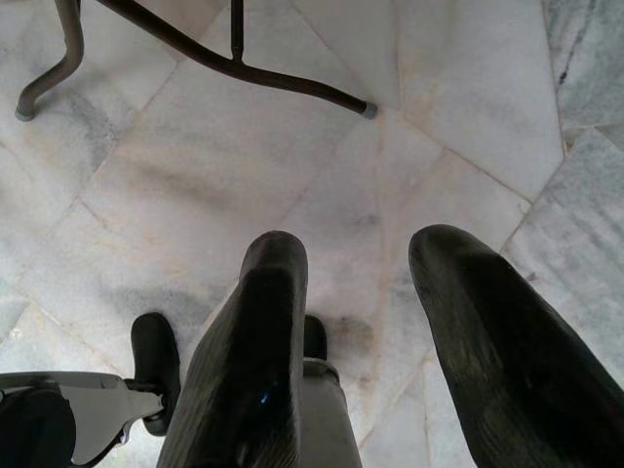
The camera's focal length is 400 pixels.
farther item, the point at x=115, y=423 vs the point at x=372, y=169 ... The point at x=372, y=169.
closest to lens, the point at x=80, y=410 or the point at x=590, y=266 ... The point at x=80, y=410.
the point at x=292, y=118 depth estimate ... 66.5 cm.
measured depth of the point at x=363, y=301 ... 63.9 cm.
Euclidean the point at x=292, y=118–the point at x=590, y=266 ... 53.9 cm.
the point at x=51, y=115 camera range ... 70.0 cm.
